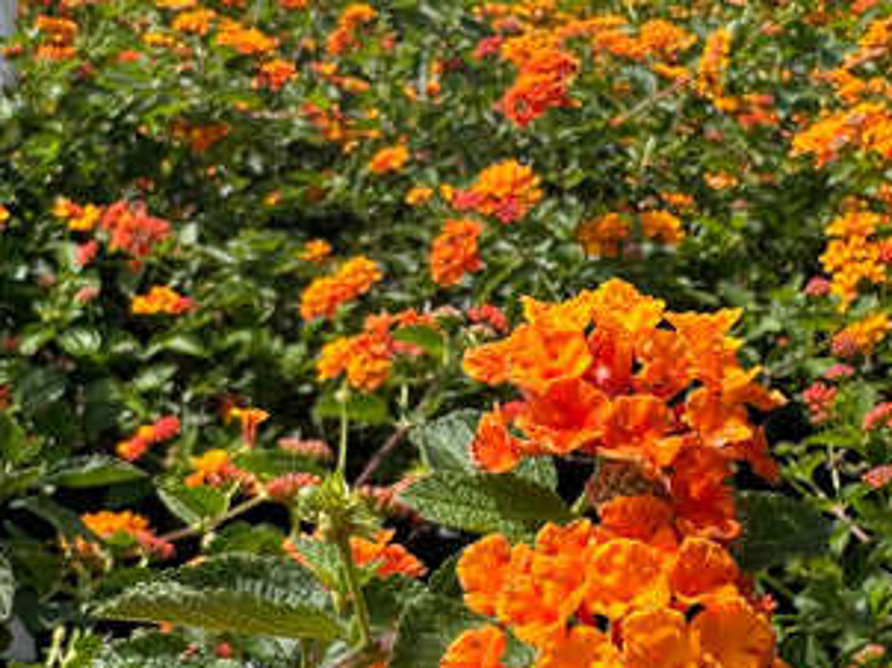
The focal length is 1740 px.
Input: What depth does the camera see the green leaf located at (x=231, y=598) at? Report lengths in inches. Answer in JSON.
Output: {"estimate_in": 11.3}
